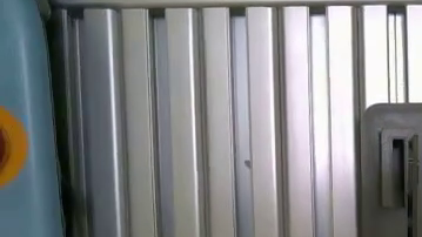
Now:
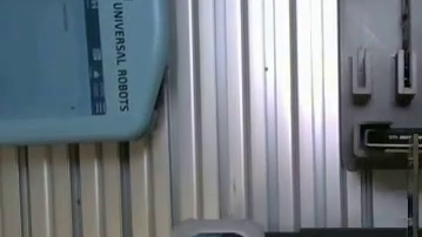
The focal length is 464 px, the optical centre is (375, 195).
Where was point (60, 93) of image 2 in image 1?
out of view
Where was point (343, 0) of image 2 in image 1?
out of view
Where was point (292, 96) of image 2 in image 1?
out of view
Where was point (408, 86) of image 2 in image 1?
out of view
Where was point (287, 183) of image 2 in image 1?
out of view
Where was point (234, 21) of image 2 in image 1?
out of view
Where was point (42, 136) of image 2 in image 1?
out of view
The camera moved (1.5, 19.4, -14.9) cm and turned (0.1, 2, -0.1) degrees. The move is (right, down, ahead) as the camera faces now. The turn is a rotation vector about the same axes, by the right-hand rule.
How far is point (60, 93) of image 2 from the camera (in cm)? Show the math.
In image 1: out of view, so can't triangulate
Depth by eye ≈ 34.0 cm
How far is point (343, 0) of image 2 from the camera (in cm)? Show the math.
In image 1: out of view, so can't triangulate
Depth by eye ≈ 38.3 cm
